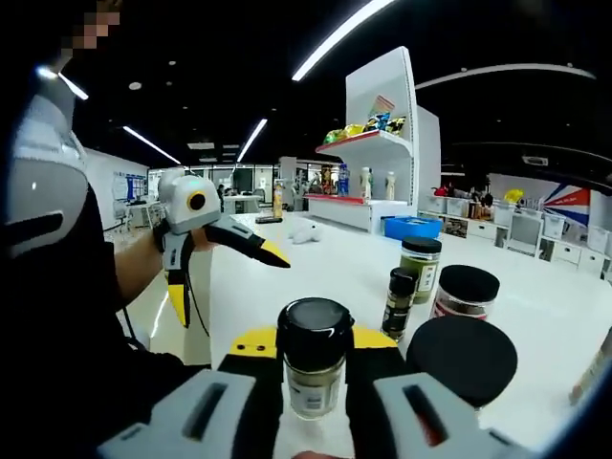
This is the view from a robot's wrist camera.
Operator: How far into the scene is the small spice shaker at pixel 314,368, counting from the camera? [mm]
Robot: 90
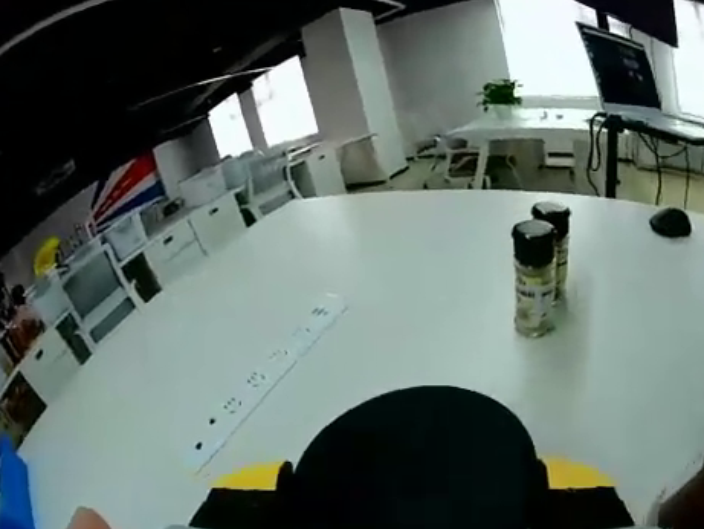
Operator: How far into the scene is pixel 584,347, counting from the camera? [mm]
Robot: 237
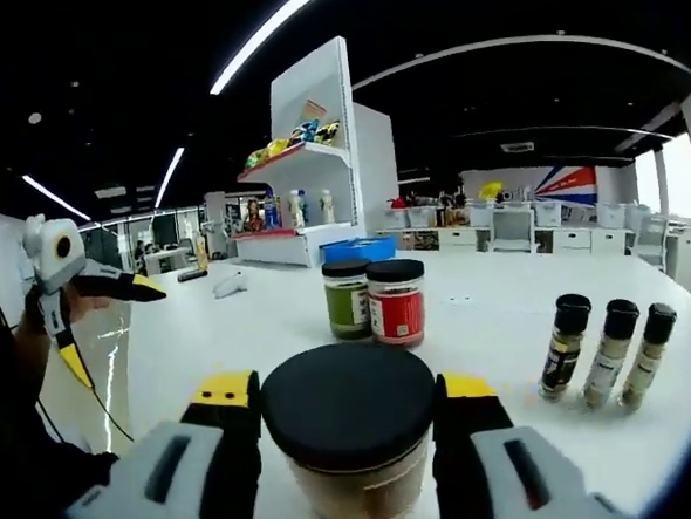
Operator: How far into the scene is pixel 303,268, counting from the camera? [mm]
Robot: 1041
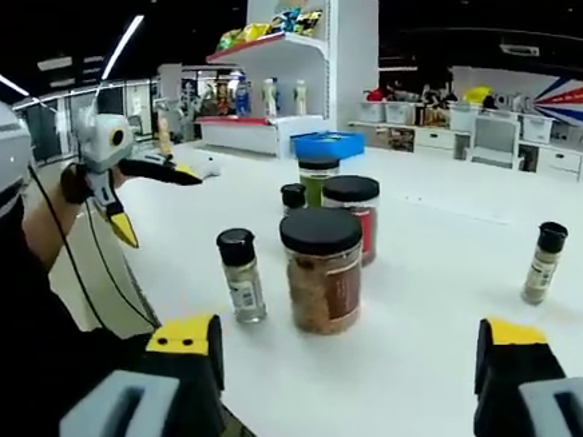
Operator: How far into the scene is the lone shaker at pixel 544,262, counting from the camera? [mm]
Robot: 240
